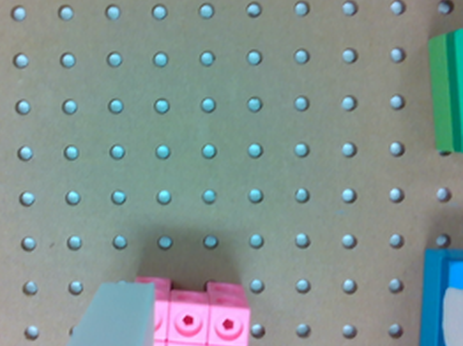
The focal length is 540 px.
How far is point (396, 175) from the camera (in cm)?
29.0
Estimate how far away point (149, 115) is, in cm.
28.9
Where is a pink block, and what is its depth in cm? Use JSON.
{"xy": [202, 327], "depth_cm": 25.7}
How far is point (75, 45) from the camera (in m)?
0.29
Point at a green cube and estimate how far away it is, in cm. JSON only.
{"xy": [446, 89], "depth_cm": 27.4}
